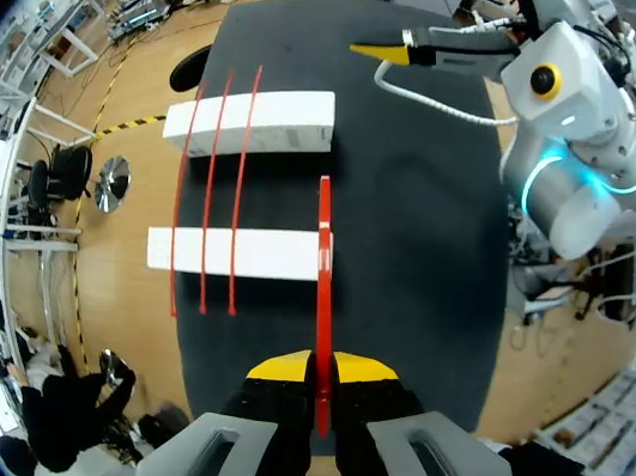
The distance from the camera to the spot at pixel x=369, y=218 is 44 cm.
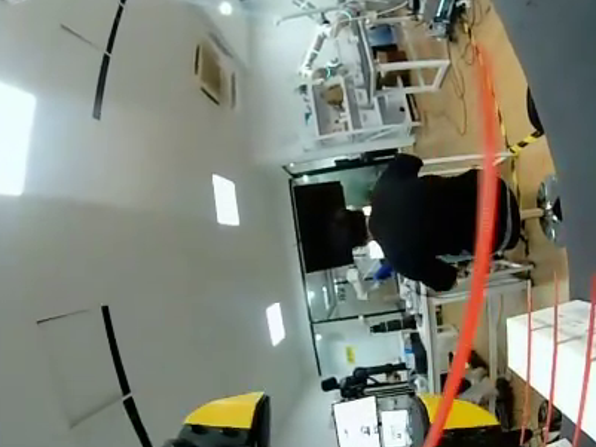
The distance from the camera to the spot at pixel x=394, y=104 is 421 cm.
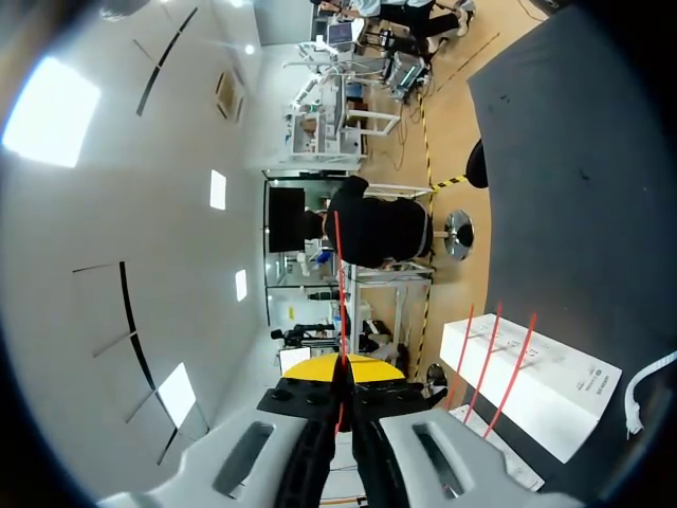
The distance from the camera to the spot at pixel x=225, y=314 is 346 cm.
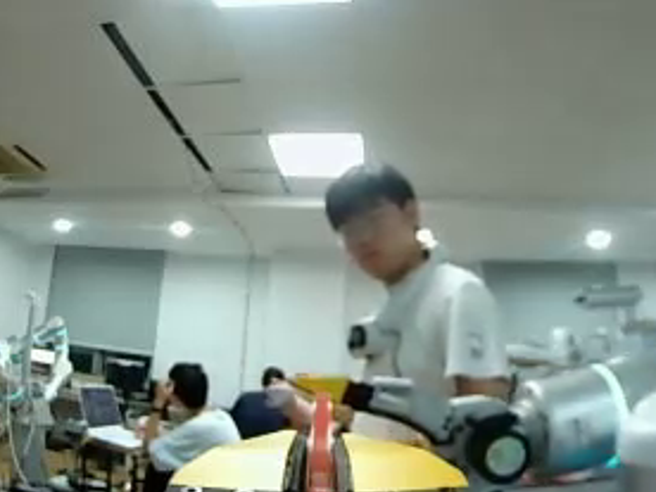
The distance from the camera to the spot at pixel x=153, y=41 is 222 cm.
